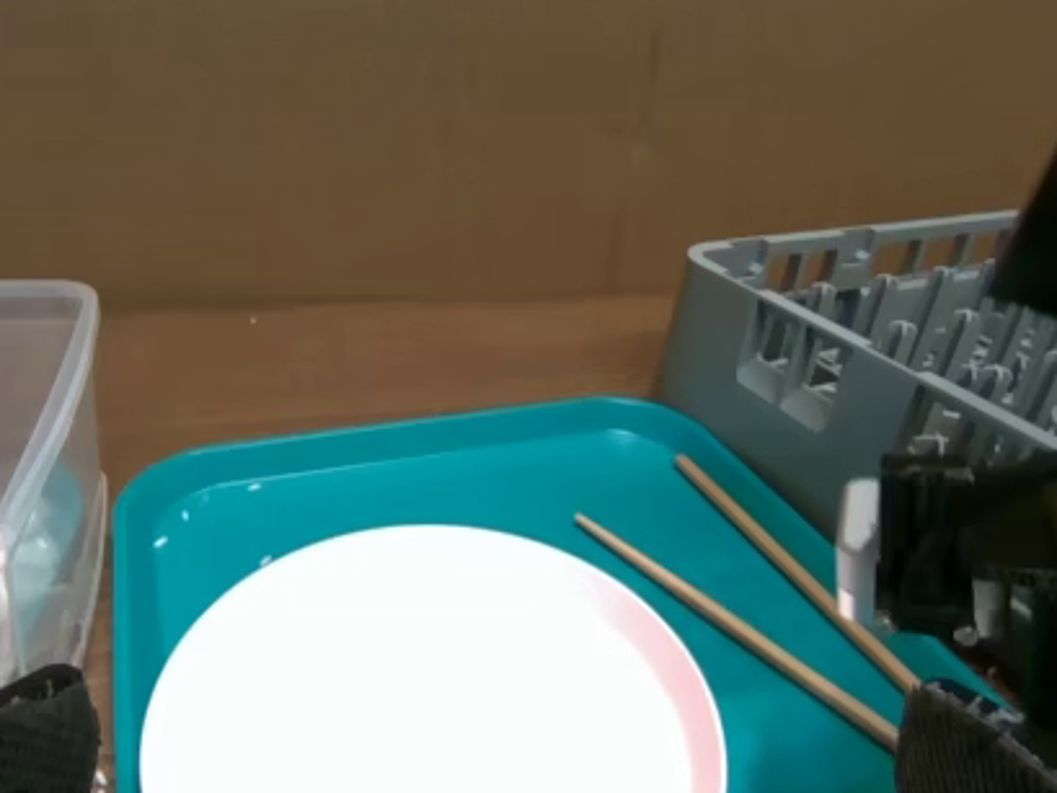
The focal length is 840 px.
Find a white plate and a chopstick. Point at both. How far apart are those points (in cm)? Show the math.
White plate: pixel (432, 709), depth ≈ 29.9 cm
Chopstick: pixel (662, 577), depth ≈ 36.8 cm
Offset across the image ≈ 10.1 cm
Depth offset = 36.8 - 29.9 = 6.9 cm
Distance = √(offset across the image² + depth offset²) = √(10.1² + 6.9²) = 12.2 cm
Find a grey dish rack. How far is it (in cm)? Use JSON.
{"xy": [851, 357], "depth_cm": 38.3}
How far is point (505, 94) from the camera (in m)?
0.57
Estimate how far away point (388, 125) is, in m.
0.56
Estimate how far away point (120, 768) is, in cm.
26.0
